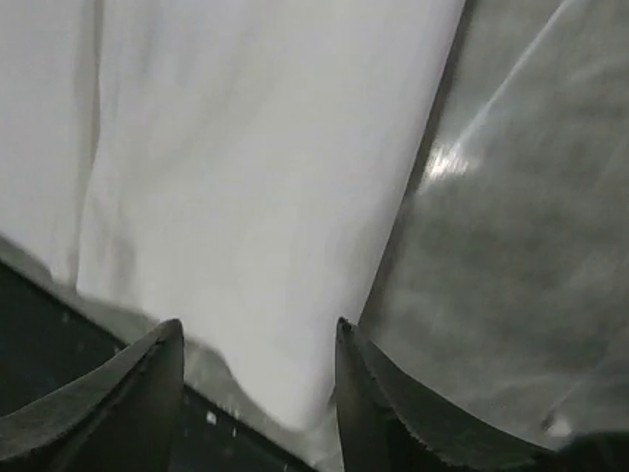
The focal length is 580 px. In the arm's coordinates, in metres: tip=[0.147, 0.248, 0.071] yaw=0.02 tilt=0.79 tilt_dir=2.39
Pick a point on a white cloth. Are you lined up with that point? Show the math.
White cloth: at (274, 49)
Where the gripper would land if it went straight down: (370, 266)
Gap right in the picture ≈ -0.039 m
Gap up in the picture ≈ 0.069 m
Picture right, in the arm's axes = (cos(yaw), sin(yaw)) = (cos(0.02), sin(0.02)) = (1.000, 0.020)
Picture up, in the arm's axes = (-sin(yaw), cos(yaw)) = (-0.020, 1.000)
Move = gap right * picture right + gap up * picture up = -0.039 * (1.000, 0.020) + 0.069 * (-0.020, 1.000) = (-0.040, 0.068) m
Goal = tip + move = (0.147, 0.248) + (-0.040, 0.068) = (0.107, 0.316) m
Length of the move = sqrt((-0.040)^2 + 0.068^2) = 0.079 m
Lined up (within 0.02 m)? 0.079 >= 0.02, so no
